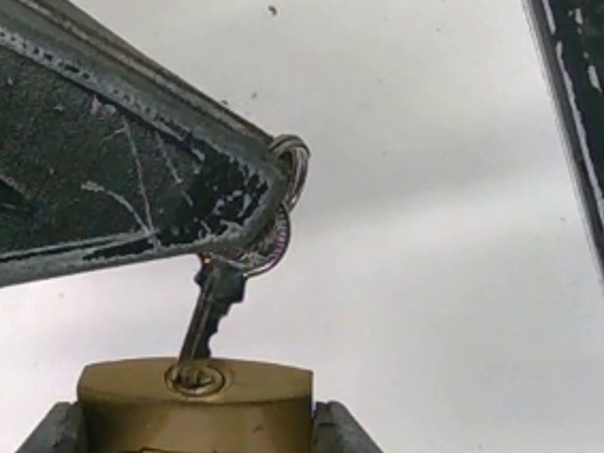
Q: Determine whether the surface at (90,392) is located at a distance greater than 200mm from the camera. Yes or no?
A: no
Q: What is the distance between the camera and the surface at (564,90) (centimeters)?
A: 32.0cm
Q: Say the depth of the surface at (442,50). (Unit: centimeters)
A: 33.6cm
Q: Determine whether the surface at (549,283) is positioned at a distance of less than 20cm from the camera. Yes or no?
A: no
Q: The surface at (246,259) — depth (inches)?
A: 5.2in
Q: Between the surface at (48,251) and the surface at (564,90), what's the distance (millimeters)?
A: 233mm
